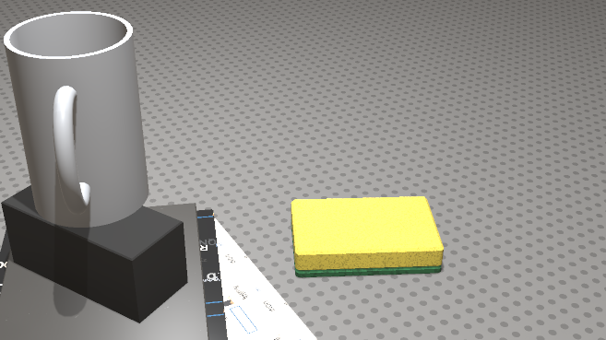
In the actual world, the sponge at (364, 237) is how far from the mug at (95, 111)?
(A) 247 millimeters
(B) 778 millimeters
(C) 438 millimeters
(A) 247 millimeters
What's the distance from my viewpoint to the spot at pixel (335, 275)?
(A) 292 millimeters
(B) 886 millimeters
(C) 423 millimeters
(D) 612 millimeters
(D) 612 millimeters
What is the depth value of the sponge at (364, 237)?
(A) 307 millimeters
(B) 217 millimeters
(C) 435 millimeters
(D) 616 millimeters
(D) 616 millimeters
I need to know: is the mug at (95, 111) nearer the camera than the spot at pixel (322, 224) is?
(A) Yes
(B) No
(A) Yes
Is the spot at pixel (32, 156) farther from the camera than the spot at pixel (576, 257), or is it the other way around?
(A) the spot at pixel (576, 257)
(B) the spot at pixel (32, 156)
(A) the spot at pixel (576, 257)
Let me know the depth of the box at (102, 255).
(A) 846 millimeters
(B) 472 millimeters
(B) 472 millimeters
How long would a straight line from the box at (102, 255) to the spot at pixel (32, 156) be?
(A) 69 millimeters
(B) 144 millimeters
(A) 69 millimeters
